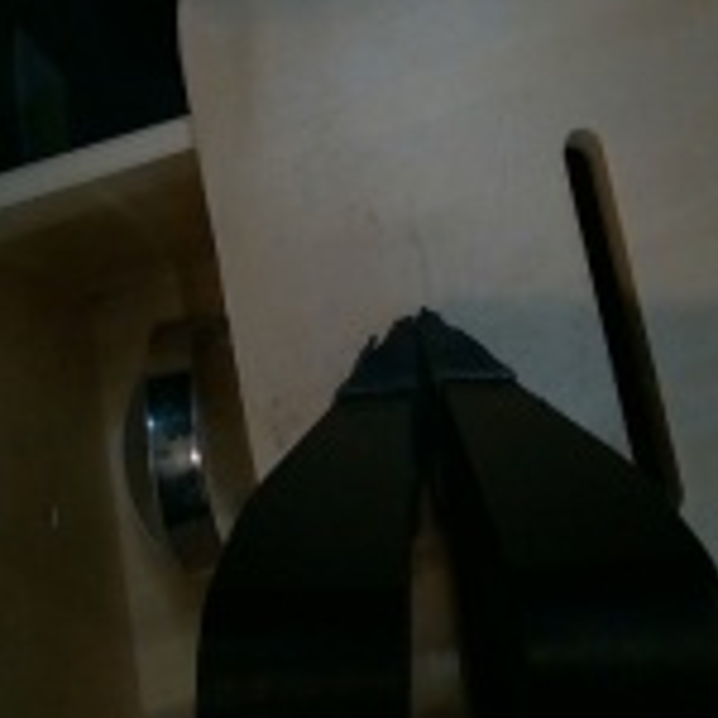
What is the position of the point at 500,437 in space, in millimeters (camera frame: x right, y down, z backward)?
(19, 8, -103)

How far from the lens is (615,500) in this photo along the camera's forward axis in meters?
0.086

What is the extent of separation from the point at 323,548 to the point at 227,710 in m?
0.016

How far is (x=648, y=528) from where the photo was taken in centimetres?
8.0

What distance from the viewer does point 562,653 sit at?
71mm

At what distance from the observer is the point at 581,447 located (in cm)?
9.8

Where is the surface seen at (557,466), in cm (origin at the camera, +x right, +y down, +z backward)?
(2.5, 1.0, -9.5)

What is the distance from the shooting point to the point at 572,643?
0.235ft

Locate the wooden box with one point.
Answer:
(677, 83)

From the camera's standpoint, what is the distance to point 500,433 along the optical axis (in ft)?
0.341

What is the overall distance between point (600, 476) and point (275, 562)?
4.0 cm

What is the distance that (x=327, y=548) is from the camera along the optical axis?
8.2 cm

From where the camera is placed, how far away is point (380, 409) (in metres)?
0.114
